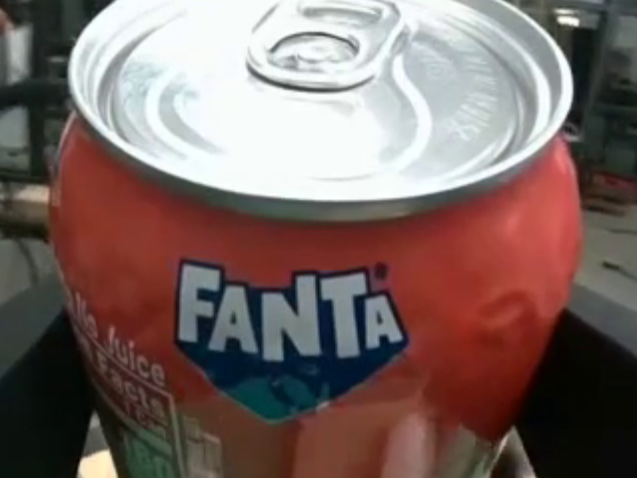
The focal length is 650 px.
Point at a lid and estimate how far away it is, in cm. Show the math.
Location: (324, 89)
Edges: (70, 89), (570, 89)
Size in pixels = 570 - 70 = 500 px
Physical size: about 5.2 cm
Distance from the camera = focal length * physical size / size in pixels = 650 * 5.2 / 500 = 6.8 cm
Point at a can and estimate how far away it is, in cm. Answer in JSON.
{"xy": [316, 201], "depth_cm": 5.5}
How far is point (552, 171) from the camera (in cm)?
6.6
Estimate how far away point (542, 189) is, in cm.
6.5
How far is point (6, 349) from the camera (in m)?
0.07
